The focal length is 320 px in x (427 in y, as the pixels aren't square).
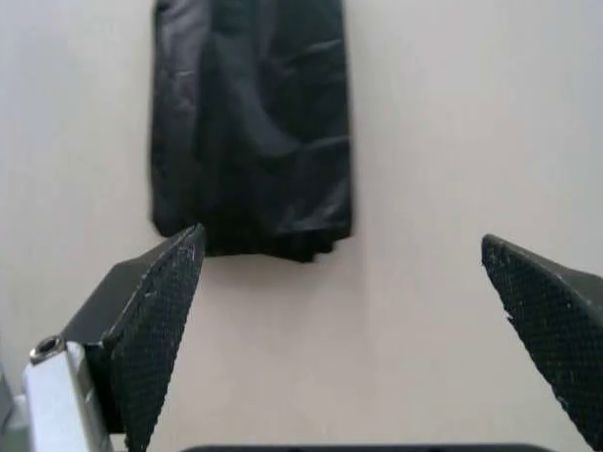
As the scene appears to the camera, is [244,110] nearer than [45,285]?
Yes

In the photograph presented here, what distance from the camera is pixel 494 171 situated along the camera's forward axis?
1.473 feet

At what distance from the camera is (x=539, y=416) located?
46.1 centimetres

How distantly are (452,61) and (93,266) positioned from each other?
0.671 meters

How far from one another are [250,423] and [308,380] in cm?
12.7

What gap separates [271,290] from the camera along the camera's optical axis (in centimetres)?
53.8

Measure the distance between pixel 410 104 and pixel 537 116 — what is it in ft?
0.544

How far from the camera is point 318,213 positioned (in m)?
0.439

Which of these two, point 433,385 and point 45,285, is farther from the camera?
point 45,285

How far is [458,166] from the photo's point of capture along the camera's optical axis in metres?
0.458

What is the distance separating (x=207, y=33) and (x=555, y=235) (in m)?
0.529

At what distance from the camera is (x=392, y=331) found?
1.636ft

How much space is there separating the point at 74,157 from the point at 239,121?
0.367 metres

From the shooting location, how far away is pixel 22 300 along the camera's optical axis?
65.3 cm

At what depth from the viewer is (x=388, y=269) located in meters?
0.493

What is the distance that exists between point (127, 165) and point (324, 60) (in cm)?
38.1

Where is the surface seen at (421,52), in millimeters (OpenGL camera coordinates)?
(170, 185, -457)

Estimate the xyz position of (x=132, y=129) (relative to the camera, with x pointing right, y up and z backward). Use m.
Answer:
(-0.299, 0.128, -0.568)

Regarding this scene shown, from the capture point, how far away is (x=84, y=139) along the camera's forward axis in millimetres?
591

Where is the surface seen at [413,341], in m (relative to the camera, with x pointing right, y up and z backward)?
(0.172, -0.133, -0.493)

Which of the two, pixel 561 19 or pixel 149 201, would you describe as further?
pixel 149 201
